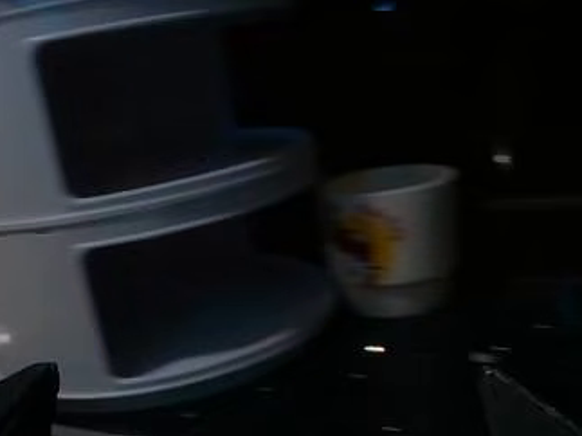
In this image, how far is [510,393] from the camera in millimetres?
101

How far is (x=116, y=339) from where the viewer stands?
1.285ft

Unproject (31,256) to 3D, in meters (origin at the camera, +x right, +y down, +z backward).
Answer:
(-0.141, 0.020, -0.386)

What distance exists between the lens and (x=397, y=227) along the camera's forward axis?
44.4 cm

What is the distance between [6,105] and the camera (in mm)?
369

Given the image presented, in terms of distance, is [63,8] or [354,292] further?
[354,292]

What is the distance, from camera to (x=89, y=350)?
382mm

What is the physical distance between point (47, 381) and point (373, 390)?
29.8 centimetres

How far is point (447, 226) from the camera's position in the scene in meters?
0.45

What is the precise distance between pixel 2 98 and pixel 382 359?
24.6 centimetres

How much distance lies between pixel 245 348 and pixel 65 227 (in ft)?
0.38

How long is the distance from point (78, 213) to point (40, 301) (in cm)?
5.8

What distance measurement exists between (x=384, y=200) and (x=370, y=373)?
0.343 ft

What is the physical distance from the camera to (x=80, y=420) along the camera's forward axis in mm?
373

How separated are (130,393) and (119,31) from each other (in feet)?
0.60

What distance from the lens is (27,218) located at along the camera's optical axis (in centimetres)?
38.0

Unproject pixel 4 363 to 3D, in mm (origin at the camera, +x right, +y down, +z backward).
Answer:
(-167, 83, -406)

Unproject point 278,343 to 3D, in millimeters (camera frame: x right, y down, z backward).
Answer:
(-8, 70, -408)

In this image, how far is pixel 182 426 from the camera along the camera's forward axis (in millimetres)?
365
